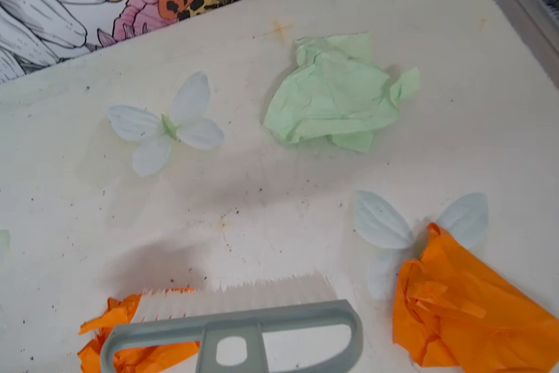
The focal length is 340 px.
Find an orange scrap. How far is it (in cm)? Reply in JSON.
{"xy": [464, 321], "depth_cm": 23.4}
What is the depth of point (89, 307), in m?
0.281
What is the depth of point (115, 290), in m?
0.283
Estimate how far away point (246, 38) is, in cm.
34.8
